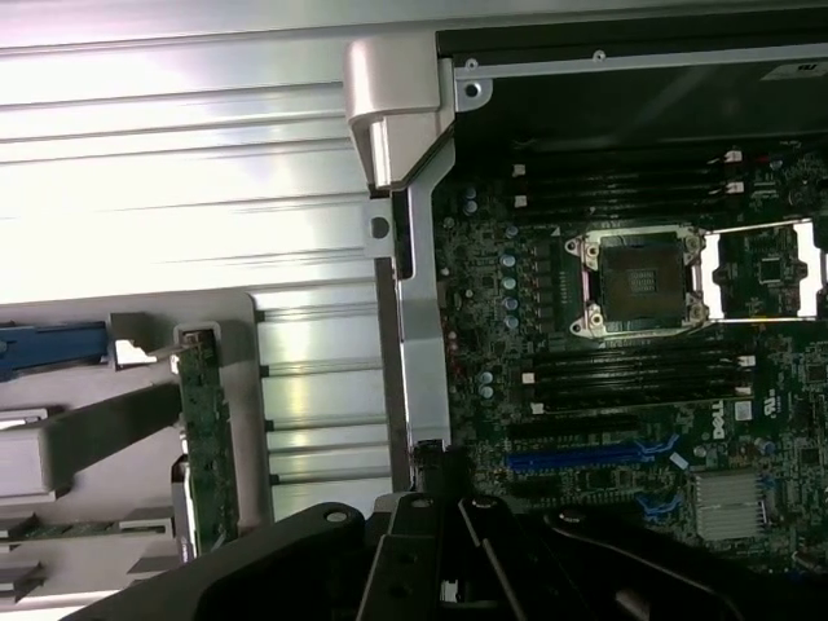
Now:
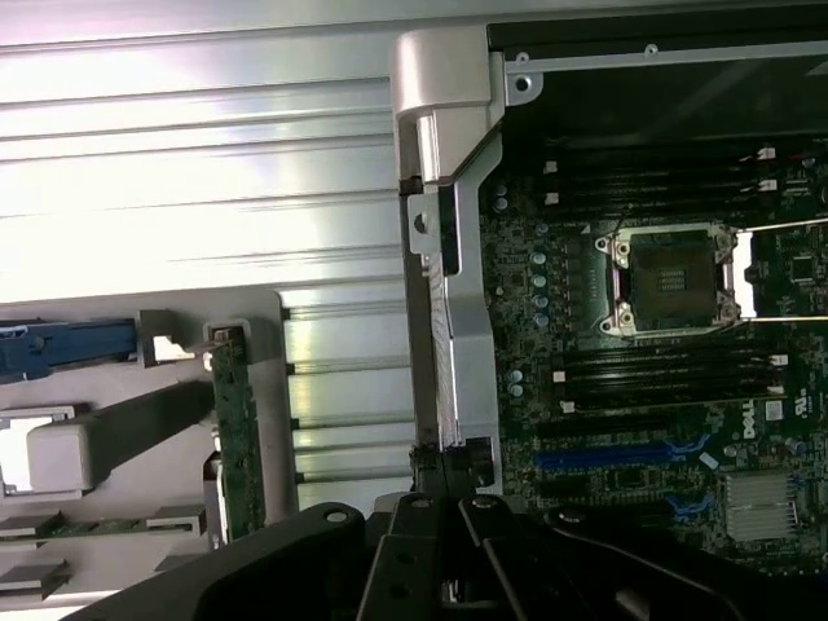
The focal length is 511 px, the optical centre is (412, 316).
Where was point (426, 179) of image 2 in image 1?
[379, 184]
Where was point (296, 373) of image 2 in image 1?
[271, 375]
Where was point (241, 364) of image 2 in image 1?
[211, 366]
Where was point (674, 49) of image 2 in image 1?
[623, 55]
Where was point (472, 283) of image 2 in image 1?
[425, 287]
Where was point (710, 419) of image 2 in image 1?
[680, 420]
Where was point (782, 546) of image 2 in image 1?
[751, 545]
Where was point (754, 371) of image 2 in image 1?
[723, 372]
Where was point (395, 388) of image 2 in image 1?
[371, 390]
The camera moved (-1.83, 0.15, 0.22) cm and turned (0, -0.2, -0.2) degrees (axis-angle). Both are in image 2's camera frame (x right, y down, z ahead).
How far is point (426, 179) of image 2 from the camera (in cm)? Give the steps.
Match in image 1: (379, 184)
Lens distortion: small
Without the rotation = (379, 184) rotated by (0, 0.2, 0.2) degrees = (381, 184)
Disparity in x = 381 - 426 = -45 px
Pixels from centre = 381 - 412 = -31 px
Depth = (focal length · move right - pixels from centre · move ahead) / disparity = (511 · (-1.83) - (-31) · 0.22) / (-45) = (-935.13 - (-6.82)) / (-45) = -928.31 / (-45) = 20.6 cm
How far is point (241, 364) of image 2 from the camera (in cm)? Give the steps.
Match in image 1: (211, 366)
Lens distortion: small
Without the rotation = (211, 366) rotated by (0, 0.2, 0.2) degrees = (213, 365)
Disparity in x = 213 - 241 = -28 px
Pixels from centre = 213 - 412 = -199 px
Depth = (focal length · move right - pixels from centre · move ahead) / disparity = (511 · (-1.83) - (-199) · 0.22) / (-28) = (-935.13 - (-43.78)) / (-28) = -891.35 / (-28) = 31.8 cm
